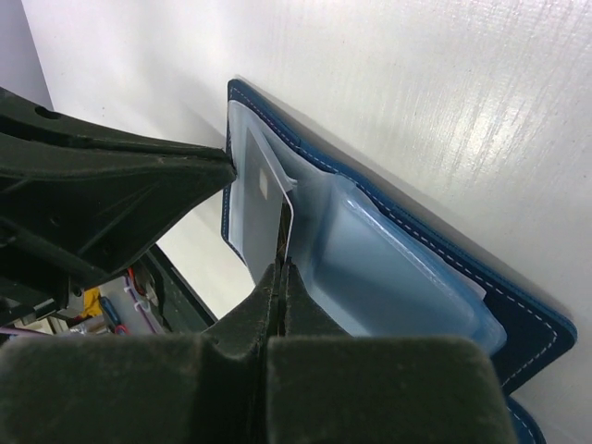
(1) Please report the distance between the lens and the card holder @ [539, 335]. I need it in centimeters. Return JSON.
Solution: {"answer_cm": 9.5}
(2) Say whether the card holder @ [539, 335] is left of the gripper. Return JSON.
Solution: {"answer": false}
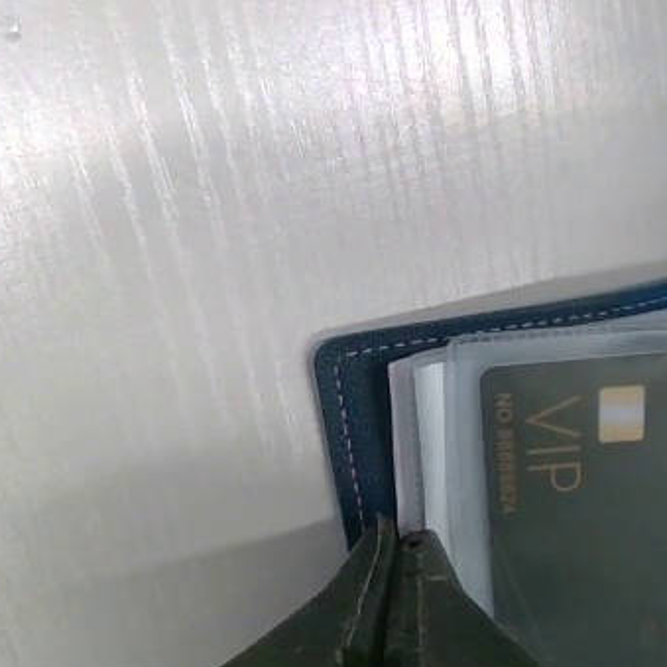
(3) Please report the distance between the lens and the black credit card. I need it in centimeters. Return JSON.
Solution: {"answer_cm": 14.7}
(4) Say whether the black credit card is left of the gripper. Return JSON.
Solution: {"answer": false}
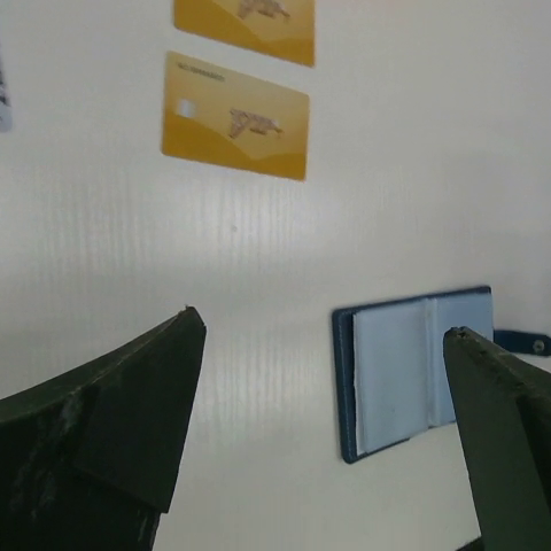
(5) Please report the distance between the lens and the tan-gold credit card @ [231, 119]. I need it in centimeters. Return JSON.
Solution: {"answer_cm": 24.8}
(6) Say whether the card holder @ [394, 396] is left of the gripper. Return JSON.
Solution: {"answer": false}
